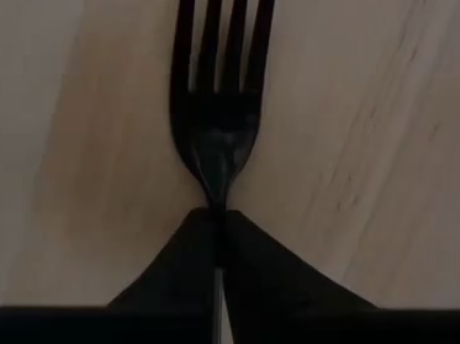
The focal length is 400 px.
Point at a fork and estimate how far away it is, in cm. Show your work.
Location: (213, 114)
Edges: (171, 75), (262, 87)
Apparent size = sqrt((262 - 171)**2 + (87 - 75)**2) = 92 px
Real size ~ 1.9 cm
Distance from the camera = focal length * real size / apparent size = 400 * 1.9 / 92 = 8.3 cm
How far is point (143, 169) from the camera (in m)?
0.09
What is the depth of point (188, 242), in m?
0.08
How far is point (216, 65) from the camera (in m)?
0.08
